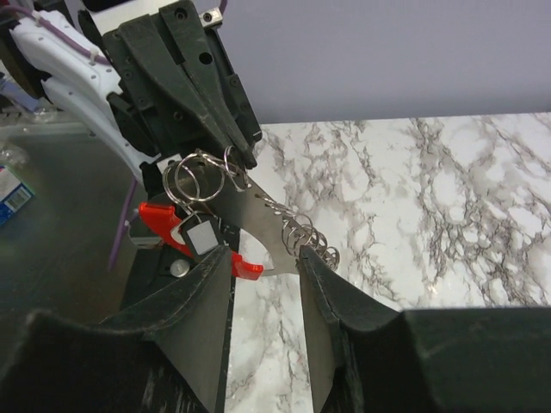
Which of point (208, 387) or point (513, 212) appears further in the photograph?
point (513, 212)

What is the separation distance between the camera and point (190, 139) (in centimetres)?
22.4

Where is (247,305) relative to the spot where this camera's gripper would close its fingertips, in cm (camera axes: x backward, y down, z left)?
(-32.4, 11.7, 3.6)

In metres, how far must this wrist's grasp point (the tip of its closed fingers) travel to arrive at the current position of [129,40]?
0.155

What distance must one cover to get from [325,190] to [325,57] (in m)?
0.260

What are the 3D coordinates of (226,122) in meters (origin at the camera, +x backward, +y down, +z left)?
(-0.180, -0.046, 0.027)

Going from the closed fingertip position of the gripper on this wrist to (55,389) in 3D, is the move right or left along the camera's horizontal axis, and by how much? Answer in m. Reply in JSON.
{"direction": "left", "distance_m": 0.019}

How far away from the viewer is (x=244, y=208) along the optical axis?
0.166m

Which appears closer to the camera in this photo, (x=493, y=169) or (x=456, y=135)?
(x=493, y=169)

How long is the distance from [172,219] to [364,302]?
116mm

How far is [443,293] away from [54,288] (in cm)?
56.9

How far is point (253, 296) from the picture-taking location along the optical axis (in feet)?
1.581

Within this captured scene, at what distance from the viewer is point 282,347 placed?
43.6 cm

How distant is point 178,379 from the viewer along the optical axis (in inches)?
2.79

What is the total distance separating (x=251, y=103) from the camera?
2.357ft

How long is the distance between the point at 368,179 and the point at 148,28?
469 millimetres

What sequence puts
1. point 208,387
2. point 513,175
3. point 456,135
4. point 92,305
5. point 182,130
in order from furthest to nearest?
1. point 456,135
2. point 513,175
3. point 92,305
4. point 182,130
5. point 208,387

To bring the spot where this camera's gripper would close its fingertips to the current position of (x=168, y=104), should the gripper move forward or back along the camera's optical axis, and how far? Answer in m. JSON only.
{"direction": "forward", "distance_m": 0.072}

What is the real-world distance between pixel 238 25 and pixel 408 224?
0.452 meters

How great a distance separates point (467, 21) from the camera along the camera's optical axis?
586mm

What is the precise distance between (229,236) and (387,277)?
0.252m

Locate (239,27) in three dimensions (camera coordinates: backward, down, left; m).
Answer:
(-0.598, -0.321, 0.068)

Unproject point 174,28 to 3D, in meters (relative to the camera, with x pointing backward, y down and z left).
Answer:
(-0.205, -0.110, 0.063)

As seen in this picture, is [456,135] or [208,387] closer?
[208,387]

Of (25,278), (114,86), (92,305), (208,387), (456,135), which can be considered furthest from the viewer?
(456,135)

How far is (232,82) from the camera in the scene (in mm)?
236

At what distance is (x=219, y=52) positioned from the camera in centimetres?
23.9
